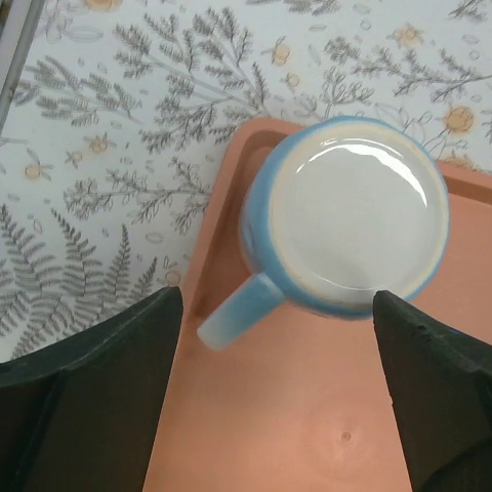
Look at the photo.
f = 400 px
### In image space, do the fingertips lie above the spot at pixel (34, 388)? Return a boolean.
true

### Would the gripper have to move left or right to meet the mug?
right

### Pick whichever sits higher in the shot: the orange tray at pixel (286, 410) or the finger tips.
the finger tips

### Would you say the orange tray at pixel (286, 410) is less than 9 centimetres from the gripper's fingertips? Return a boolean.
false

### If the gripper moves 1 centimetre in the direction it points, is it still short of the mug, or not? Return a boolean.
true

